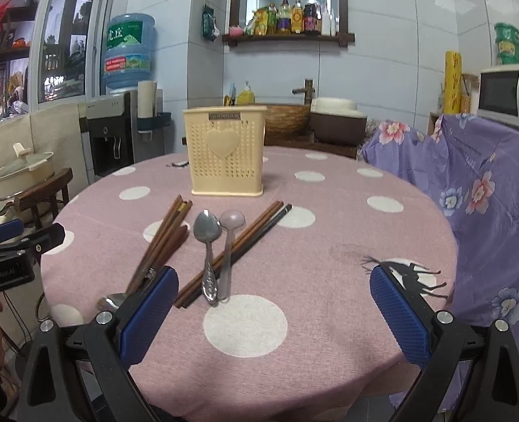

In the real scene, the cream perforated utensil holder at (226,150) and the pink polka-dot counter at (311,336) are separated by 31cm, point to point.
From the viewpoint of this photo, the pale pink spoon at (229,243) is 29cm away.
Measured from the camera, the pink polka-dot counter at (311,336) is 17cm away.
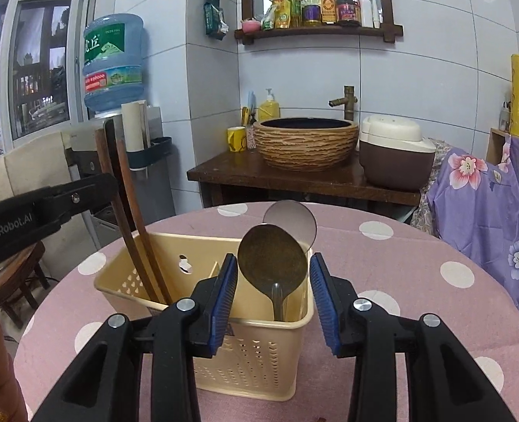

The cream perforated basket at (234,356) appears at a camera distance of 13cm.
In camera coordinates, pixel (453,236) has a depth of 49cm.
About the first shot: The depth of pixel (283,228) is 33cm.
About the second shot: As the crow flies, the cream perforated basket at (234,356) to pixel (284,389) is 9cm.
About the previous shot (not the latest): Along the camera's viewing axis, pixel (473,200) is 56cm out.
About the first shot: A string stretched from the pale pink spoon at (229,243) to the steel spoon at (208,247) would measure 3cm.
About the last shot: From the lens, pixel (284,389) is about 17cm away.
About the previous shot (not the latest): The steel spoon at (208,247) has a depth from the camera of 28cm.
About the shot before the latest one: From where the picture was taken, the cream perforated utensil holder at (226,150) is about 39cm away.
